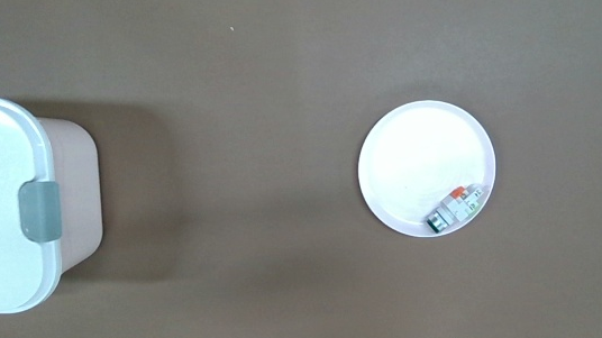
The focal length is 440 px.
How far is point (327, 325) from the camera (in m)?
0.638
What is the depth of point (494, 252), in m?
0.619
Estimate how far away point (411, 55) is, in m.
0.580
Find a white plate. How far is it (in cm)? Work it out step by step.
Position in the image: (427, 148)
Endpoints: (358, 169), (494, 169)
Size in pixels = 494 - 358 = 136 px
Physical size: about 18.5 cm
Depth = focal length * physical size / size in pixels = 440 * 18.5 / 136 = 59.9 cm
